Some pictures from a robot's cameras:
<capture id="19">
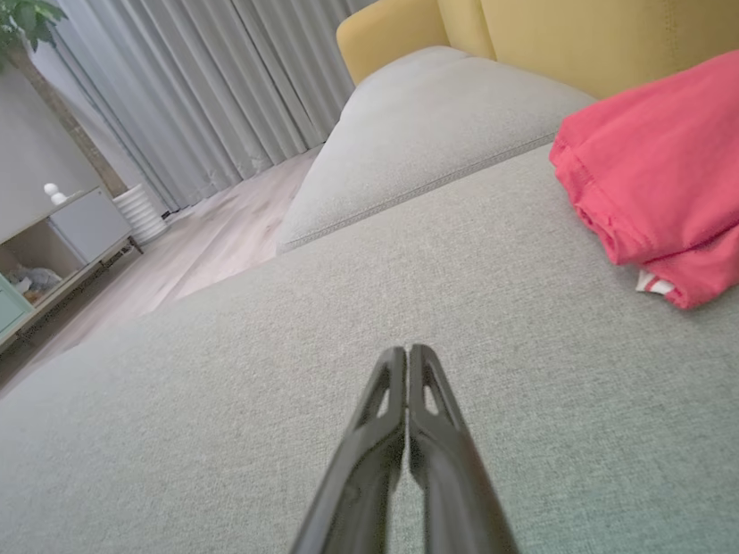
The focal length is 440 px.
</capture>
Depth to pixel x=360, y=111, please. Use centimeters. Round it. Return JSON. {"value_cm": 135}
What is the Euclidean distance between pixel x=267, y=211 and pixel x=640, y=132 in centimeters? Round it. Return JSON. {"value_cm": 242}
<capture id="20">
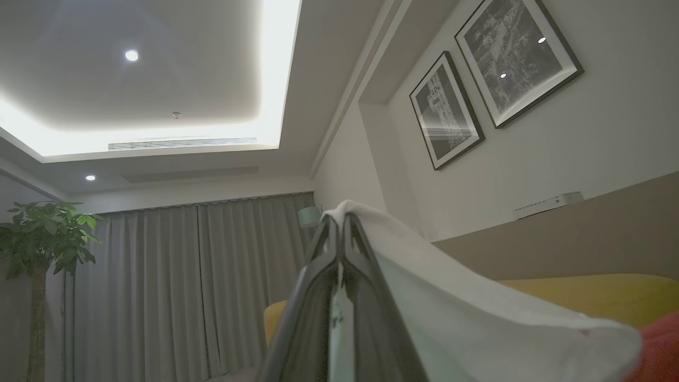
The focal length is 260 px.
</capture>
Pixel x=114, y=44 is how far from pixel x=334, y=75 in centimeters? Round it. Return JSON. {"value_cm": 154}
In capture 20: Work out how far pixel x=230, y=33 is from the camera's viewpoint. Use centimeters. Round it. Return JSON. {"value_cm": 178}
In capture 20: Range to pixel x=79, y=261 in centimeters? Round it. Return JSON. {"value_cm": 222}
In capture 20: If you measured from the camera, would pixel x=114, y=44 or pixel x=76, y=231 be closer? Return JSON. {"value": "pixel x=114, y=44"}
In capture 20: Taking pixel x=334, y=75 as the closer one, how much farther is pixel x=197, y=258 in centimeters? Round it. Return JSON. {"value_cm": 108}
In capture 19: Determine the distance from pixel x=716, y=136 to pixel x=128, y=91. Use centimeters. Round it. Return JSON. {"value_cm": 429}
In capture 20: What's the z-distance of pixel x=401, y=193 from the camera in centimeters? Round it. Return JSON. {"value_cm": 197}
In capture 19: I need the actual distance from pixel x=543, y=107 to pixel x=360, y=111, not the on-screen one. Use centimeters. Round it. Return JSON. {"value_cm": 79}
